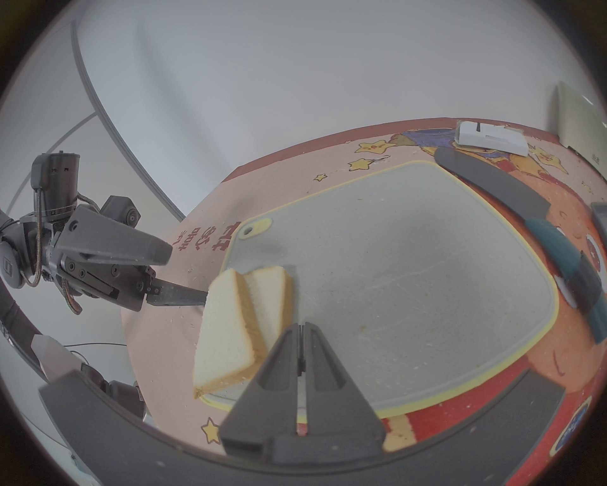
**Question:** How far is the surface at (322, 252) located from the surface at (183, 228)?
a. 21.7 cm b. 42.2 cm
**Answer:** b. 42.2 cm

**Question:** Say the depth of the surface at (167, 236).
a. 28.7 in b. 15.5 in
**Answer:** b. 15.5 in

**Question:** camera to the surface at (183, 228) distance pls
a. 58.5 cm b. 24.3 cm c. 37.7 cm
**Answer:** c. 37.7 cm

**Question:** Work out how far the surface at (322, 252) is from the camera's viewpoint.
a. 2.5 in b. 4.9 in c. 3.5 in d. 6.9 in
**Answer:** b. 4.9 in

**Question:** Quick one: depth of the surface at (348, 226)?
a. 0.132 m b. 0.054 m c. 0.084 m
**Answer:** a. 0.132 m

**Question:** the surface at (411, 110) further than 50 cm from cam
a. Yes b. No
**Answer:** b. No

